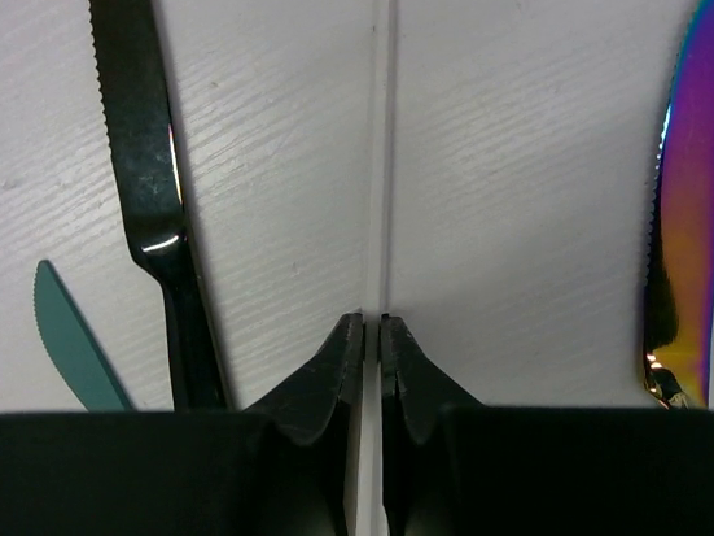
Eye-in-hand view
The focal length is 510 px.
What is the direct line distance between the spot at 535,69 and the spot at 561,33? In cm, please. Answer in JSON. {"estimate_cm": 1.1}
How far is the spot at 535,69 from me, looking through this camera? In cm, please. Answer in JSON. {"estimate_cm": 13.5}
Let me know whether the spot at 191,62 is farther from the camera than 7 cm. Answer in JSON. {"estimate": true}
I'd like to know which is nearer the camera: the spot at 561,33 or the spot at 26,441. Answer in JSON. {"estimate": "spot at 26,441"}
Depth reading at the spot at 472,183? In cm, please. Answer in JSON. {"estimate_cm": 14.1}
Estimate the real-world distance between the spot at 101,408 and the spot at 26,441. In cm, please. Answer in JSON. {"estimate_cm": 14.2}
Give the depth of the spot at 652,378 relative to the camera. In cm, please. Answer in JSON. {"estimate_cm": 14.5}
